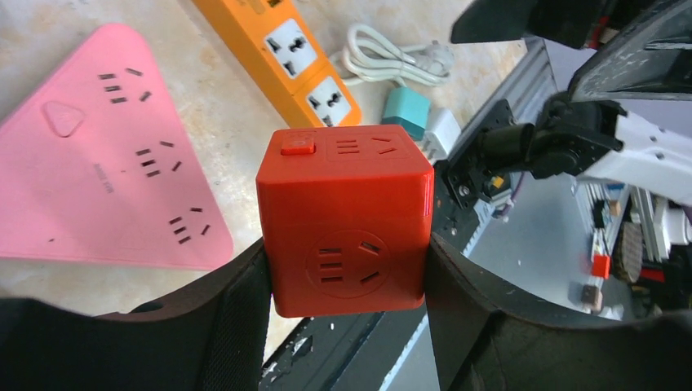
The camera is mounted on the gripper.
<question>To place the red cube adapter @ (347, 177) at the pink triangular power strip, which direction across the image would it travel, left or right?
[a] left
[b] right</question>
<answer>[a] left</answer>
<question>is the red cube adapter farther from the camera than the pink triangular power strip or closer? select one please
[a] farther
[b] closer</question>
<answer>[b] closer</answer>
<question>Does the red cube adapter come in narrower than 4 centimetres?
[a] Yes
[b] No</question>
<answer>[b] No</answer>
